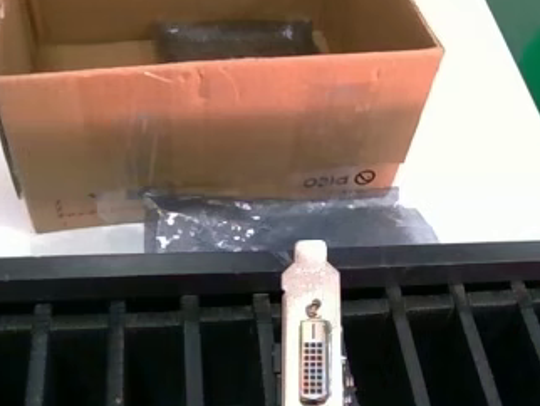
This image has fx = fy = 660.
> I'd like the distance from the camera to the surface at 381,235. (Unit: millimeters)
The range from the camera to the surface at 381,235 is 546 mm.
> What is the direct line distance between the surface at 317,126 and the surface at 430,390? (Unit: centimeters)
Measured point to point, the surface at 317,126 and the surface at 430,390 are 21.0 cm apart.
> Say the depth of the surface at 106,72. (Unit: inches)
From the viewpoint of this photo, the surface at 106,72 is 16.6 in away.
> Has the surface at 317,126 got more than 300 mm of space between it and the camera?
yes
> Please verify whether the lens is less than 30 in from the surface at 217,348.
yes
